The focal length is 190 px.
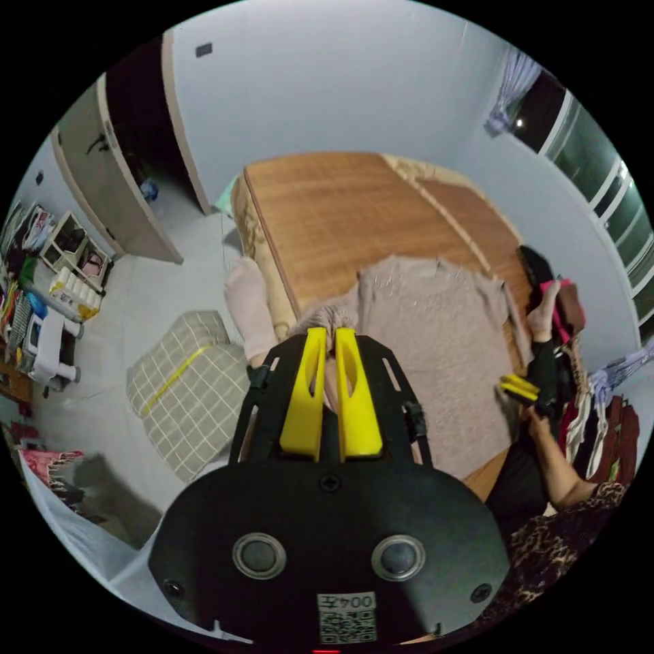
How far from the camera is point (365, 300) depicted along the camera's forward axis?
596 millimetres

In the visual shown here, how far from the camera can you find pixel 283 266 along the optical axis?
0.62m

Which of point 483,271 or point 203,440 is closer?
point 203,440

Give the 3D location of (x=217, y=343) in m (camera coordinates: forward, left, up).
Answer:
(0.580, 0.381, -0.036)

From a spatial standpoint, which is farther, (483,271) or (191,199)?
(191,199)

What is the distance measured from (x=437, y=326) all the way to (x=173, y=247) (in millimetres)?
2060

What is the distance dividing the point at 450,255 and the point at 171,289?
6.844 ft

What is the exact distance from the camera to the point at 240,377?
516 millimetres

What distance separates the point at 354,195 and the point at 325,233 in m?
0.34

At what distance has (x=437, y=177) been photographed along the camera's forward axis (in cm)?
107.3

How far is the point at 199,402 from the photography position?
46.5 cm

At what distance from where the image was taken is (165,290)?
1.34 meters

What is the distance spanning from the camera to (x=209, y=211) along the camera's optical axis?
1.69 meters

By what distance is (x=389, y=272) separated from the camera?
2.093ft

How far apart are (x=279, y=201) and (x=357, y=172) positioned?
1.847ft

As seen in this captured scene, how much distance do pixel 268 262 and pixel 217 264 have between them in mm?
1231

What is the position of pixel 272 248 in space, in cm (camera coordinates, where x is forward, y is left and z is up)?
(64.1, 21.1, 30.5)

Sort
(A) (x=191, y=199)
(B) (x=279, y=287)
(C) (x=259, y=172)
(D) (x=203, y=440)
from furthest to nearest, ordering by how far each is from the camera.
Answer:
(A) (x=191, y=199), (C) (x=259, y=172), (B) (x=279, y=287), (D) (x=203, y=440)

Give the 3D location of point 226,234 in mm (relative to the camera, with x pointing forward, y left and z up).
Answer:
(1628, 1059, 1002)

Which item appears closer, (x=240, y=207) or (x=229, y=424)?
(x=229, y=424)

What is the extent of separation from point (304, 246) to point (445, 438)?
81.0 centimetres

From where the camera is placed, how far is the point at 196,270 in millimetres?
1451

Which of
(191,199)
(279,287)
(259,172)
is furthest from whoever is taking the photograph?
(191,199)
